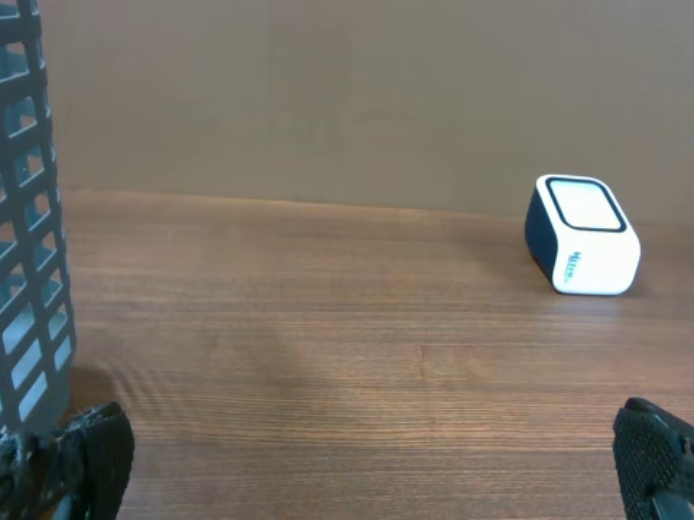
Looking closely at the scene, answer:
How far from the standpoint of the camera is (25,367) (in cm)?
24.4

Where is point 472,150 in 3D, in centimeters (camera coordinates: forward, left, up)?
(59.1, -16.0, 14.0)

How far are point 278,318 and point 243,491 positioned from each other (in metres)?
0.161

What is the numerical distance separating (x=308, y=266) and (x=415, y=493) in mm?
261

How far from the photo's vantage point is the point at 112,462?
9.0 cm

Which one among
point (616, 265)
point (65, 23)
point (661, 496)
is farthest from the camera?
point (65, 23)

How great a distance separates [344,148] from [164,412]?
0.385m

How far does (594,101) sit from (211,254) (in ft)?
1.600

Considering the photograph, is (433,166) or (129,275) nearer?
(129,275)

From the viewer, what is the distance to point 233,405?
0.321 meters

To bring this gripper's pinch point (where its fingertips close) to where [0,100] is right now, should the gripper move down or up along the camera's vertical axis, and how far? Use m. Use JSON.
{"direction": "up", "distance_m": 0.101}

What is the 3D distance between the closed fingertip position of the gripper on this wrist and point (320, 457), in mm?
214

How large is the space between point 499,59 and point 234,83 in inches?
12.16

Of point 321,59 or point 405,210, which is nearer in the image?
point 321,59

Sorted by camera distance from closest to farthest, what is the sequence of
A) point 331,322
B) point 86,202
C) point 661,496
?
point 661,496
point 331,322
point 86,202

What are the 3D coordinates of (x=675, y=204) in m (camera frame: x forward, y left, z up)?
(0.627, -0.463, 0.079)

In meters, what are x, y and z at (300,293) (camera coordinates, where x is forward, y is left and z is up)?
(0.440, 0.043, -0.031)

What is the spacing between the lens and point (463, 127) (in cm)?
57.6

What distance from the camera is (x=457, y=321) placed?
0.418m

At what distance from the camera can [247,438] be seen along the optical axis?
0.298 m

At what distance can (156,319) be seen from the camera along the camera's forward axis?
39.5 cm

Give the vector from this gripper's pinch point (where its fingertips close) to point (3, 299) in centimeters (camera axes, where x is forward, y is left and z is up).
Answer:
(13.5, 16.7, 1.5)

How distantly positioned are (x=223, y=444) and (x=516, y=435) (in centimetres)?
19.2

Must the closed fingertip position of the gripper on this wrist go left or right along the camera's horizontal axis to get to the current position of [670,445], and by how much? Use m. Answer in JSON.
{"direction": "right", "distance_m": 0.048}

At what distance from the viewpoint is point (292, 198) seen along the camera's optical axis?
2.049 ft

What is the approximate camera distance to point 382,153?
23.36 inches

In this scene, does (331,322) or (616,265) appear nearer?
(331,322)
